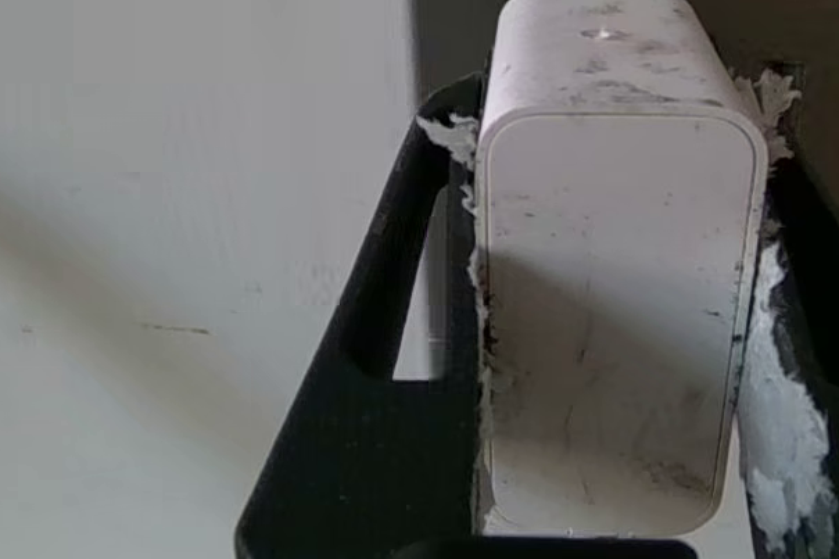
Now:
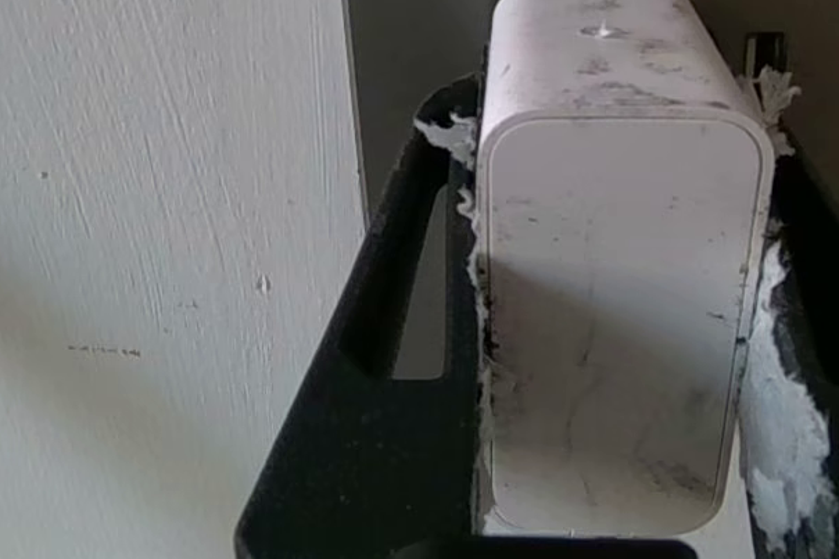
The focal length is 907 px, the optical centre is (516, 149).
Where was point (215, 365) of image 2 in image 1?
[277, 344]
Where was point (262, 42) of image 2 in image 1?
[332, 59]
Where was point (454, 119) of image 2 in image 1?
on the gripper
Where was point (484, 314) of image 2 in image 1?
on the gripper
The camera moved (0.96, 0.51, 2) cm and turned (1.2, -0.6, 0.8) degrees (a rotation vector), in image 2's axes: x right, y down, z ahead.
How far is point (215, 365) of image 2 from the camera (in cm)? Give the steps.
In image 1: (277, 344)
Lens distortion: small
With the camera's turn undone = (277, 344) rotated by (-1.2, 0.6, -0.8) degrees = (289, 367)
Disparity in x = 289 - 215 = 74 px
Pixels from centre = 289 - 516 = -227 px
Depth = (focal length * move right - pixels from centre * move ahead) / disparity = (907 * 0.96 - (-227) * 2) / 74 = (870.72 - (-454)) / 74 = 1324.72 / 74 = 17.9 cm
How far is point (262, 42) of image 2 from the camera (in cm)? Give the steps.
In image 1: (332, 59)
Lens distortion: small
With the camera's turn undone = (332, 59) rotated by (-1.2, 0.6, -0.8) degrees = (341, 81)
Disparity in x = 341 - 262 = 79 px
Pixels from centre = 341 - 516 = -175 px
Depth = (focal length * move right - pixels from centre * move ahead) / disparity = (907 * 0.96 - (-175) * 2) / 79 = (870.72 - (-350)) / 79 = 1220.72 / 79 = 15.5 cm
